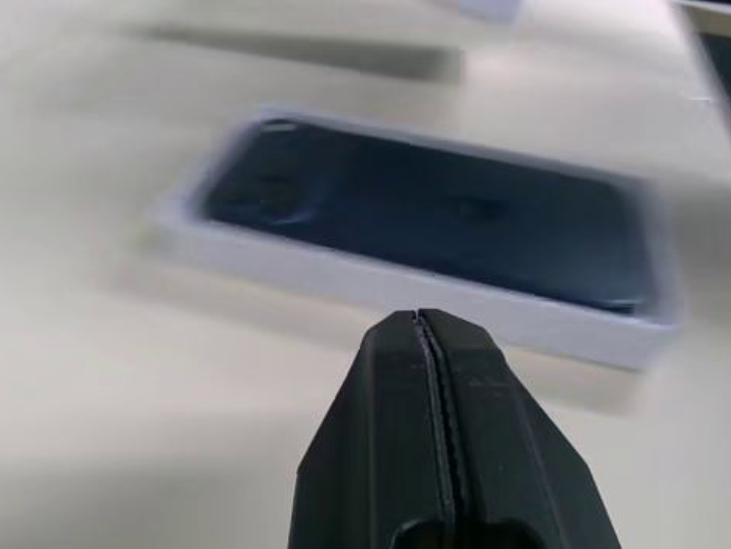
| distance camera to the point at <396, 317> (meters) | 0.092 |
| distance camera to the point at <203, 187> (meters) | 0.221 |
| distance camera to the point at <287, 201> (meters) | 0.218 |
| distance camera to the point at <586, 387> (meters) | 0.178 |
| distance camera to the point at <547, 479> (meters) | 0.062 |
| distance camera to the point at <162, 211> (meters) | 0.225 |
